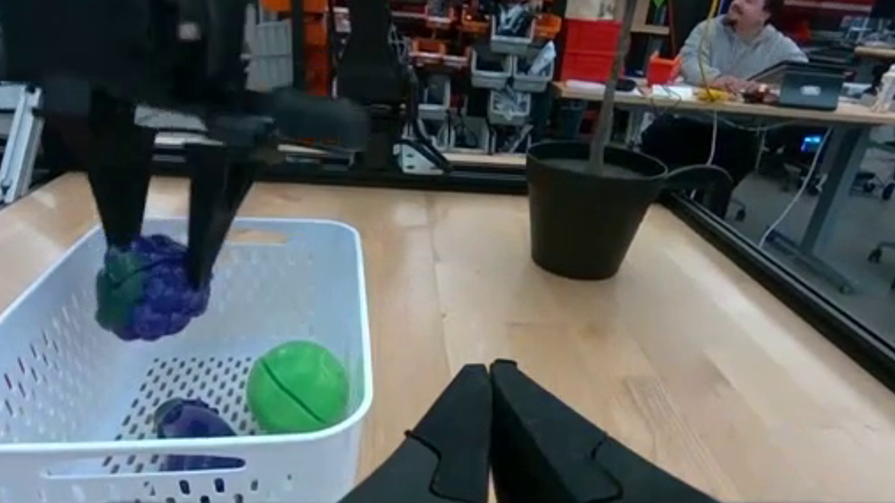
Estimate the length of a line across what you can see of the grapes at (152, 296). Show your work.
Real size ≈ 4.9 cm
Edge pixels: (152, 235), (152, 339)
Size in the image = 339 − 235 = 104 px
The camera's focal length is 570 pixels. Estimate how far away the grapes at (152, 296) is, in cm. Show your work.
Distance from the camera = focal length × real size ÷ size in the image = 570 × 4.9 ÷ 104 = 26.9 cm
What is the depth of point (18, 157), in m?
0.57
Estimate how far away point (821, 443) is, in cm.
32.9
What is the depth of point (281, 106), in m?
0.24
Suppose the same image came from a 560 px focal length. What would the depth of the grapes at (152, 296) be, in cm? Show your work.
Distance from the camera = focal length × real size ÷ size in the image = 560 × 4.9 ÷ 104 = 26.4 cm
